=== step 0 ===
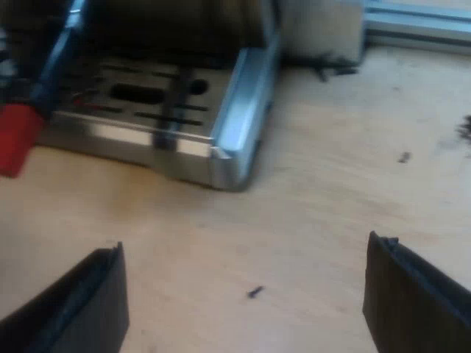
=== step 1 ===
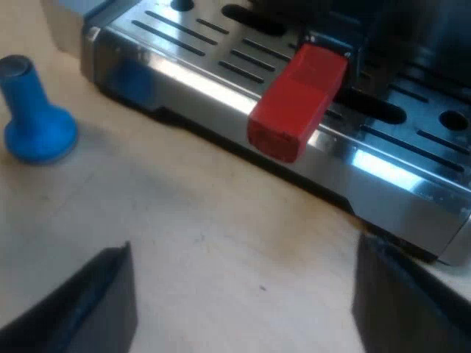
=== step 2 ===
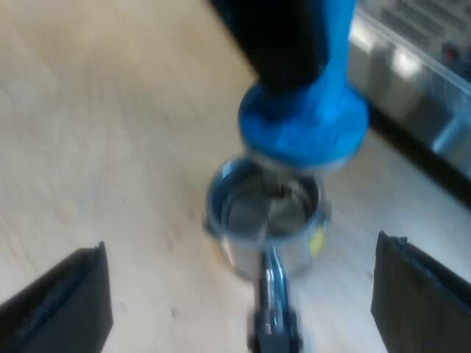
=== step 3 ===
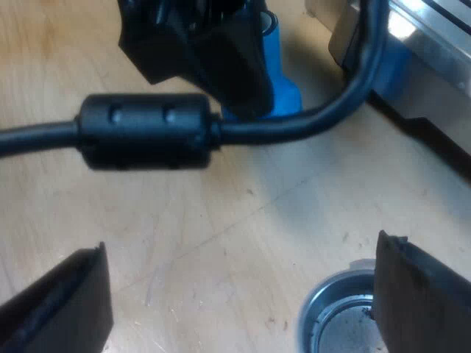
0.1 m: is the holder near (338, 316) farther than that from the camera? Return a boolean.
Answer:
true
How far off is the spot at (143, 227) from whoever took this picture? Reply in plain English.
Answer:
The estimated depth of the spot at (143, 227) from the camera is 0.249 m.
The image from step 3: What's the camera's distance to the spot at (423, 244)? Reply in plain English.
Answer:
The image puts the spot at (423, 244) at a depth of 0.229 m.
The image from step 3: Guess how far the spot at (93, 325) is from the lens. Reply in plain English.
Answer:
Looking through the camera, the spot at (93, 325) is about 0.093 m away.
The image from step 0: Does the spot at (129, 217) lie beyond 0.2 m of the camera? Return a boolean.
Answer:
true
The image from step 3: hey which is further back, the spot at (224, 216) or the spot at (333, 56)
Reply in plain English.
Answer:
Between the spot at (224, 216) and the spot at (333, 56), the object deeper in the scene is the spot at (333, 56).
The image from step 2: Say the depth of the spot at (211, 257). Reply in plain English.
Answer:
The spot at (211, 257) is at a depth of 0.247 m.
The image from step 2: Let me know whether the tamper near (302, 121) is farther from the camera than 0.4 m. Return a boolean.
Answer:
false
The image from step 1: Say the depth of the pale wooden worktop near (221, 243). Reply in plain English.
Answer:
The camera's distance to the pale wooden worktop near (221, 243) comes out to 0.302 m.
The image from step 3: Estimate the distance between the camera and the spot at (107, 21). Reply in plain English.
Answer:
The estimated depth of the spot at (107, 21) from the camera is 0.349 m.
